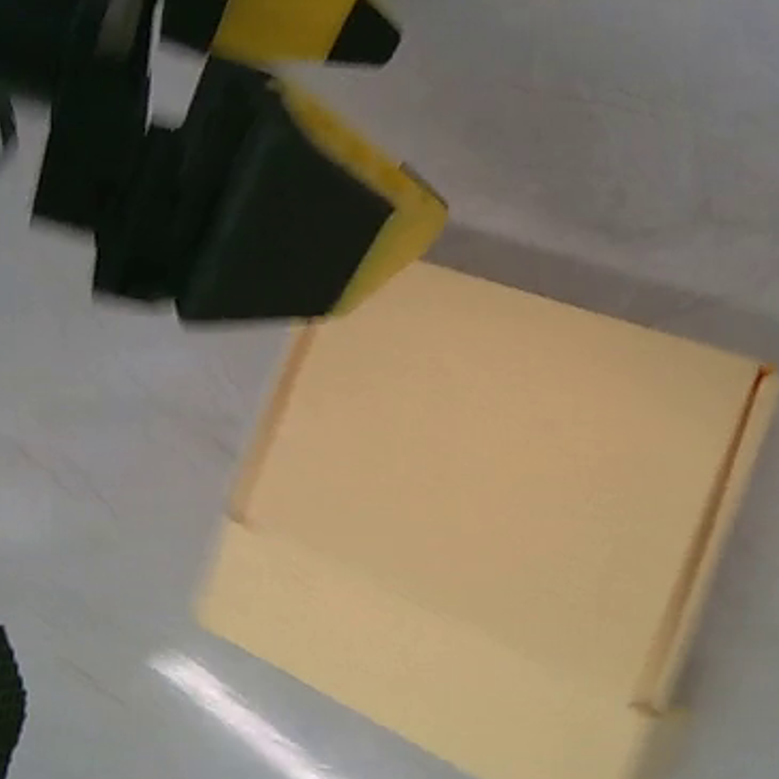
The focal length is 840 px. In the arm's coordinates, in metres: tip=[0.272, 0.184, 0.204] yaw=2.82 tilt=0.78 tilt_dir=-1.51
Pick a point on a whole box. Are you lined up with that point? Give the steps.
Whole box: at (491, 502)
Where the gripper would land if lowered straight down: (623, 605)
Error right in the image ~ -0.037 m
Error up in the image ~ 0.030 m
Image right, in the arm's axes = (cos(yaw), sin(yaw)) = (cos(2.82), sin(2.82)) = (-0.949, 0.316)
Image up, in the arm's axes = (-sin(yaw), cos(yaw)) = (-0.316, -0.949)
Move = error right * image right + error up * image up = -0.037 * (-0.949, 0.316) + 0.030 * (-0.316, -0.949) = (0.026, -0.040) m
Target = tip + move = (0.272, 0.184) + (0.026, -0.040) = (0.298, 0.144) m
Length of the move = sqrt(0.026**2 + (-0.040)**2) = 0.048 m
Lined up (within 0.02 m)? 0.048 >= 0.02, so no
